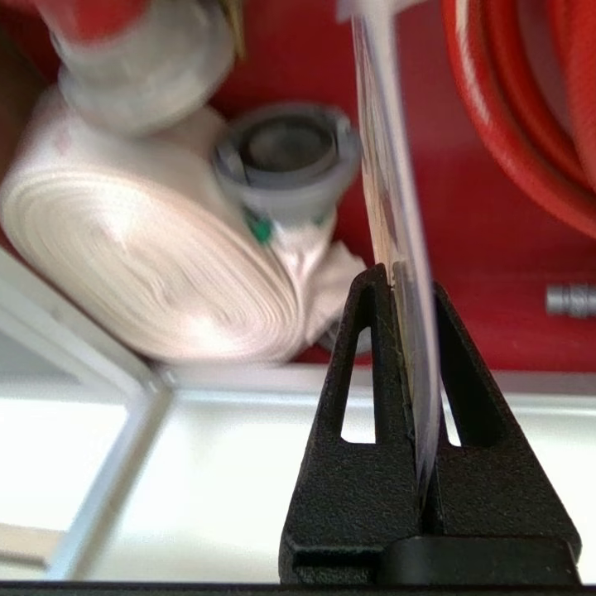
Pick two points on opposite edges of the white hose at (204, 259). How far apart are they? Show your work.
Actual size ≈ 29.3 cm
Edges: (36, 112), (305, 346)
Size in the image = sqrt((305 - 36)^2 + (346 - 112)^2) = 357 px
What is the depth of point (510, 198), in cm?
49.1
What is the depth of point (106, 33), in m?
0.275
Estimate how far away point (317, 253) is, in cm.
44.4
